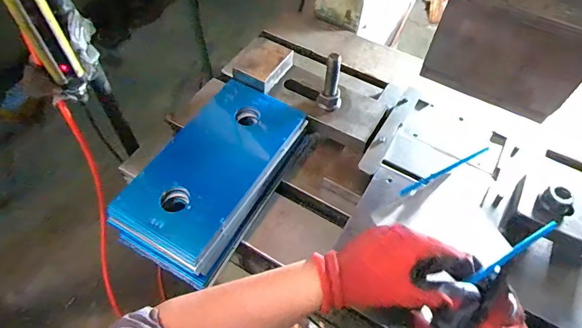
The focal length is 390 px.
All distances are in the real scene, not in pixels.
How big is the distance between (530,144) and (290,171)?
382 mm

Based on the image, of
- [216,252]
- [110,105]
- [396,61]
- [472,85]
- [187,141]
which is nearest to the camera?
[472,85]

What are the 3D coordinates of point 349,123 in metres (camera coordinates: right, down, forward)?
(0.092, -0.064, 0.614)

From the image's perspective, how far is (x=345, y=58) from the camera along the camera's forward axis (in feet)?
2.519

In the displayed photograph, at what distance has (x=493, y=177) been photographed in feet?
1.807

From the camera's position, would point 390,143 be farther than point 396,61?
No

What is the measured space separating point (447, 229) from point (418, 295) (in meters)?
0.172

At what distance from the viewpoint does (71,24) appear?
1.652 ft

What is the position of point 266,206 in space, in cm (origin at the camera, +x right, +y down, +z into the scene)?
(-3.7, 6.4, 58.0)

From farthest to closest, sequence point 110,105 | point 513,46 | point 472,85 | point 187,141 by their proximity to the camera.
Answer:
point 110,105, point 187,141, point 472,85, point 513,46

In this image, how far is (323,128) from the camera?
61.1cm

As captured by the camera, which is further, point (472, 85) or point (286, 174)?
point (286, 174)

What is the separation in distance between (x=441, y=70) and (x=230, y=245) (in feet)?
1.167

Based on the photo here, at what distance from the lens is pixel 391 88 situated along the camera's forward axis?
691 mm

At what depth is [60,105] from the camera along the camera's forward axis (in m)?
0.564

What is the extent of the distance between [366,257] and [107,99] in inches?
19.56

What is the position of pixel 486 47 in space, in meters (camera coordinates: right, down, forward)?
(0.212, -0.126, 0.418)

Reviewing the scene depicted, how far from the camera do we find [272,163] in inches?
22.27

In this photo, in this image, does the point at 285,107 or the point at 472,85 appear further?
the point at 285,107

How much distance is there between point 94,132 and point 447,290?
0.589 metres

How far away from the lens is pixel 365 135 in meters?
0.606

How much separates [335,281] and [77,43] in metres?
0.448

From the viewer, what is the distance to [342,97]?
0.636 meters
